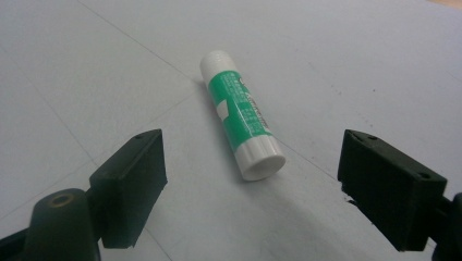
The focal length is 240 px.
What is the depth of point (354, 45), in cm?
22.8
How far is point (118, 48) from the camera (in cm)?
21.8
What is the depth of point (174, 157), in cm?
15.0
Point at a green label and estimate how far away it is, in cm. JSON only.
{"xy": [244, 123], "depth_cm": 13.5}
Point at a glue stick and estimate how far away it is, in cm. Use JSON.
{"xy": [260, 159], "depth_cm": 12.3}
